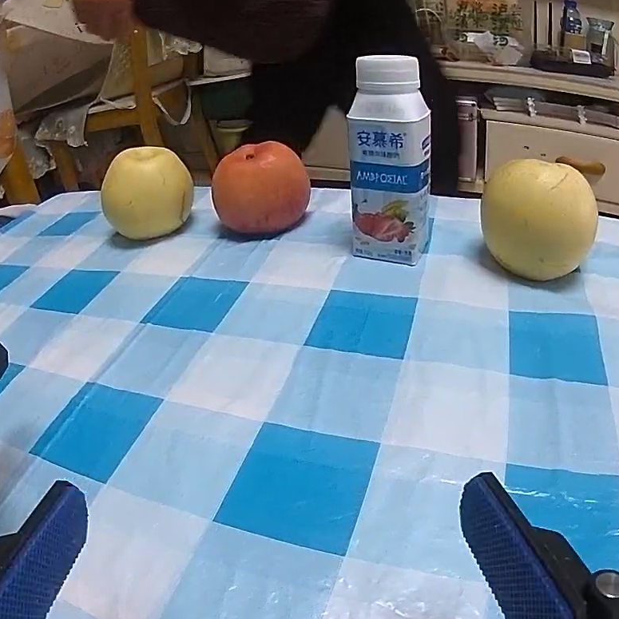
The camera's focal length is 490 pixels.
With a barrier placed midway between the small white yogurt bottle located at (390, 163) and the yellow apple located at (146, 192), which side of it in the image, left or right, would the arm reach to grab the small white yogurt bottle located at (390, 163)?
right
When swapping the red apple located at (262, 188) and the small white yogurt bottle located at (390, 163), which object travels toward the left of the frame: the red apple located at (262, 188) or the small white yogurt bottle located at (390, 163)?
the small white yogurt bottle
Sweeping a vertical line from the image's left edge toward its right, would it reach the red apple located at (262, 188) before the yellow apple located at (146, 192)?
no
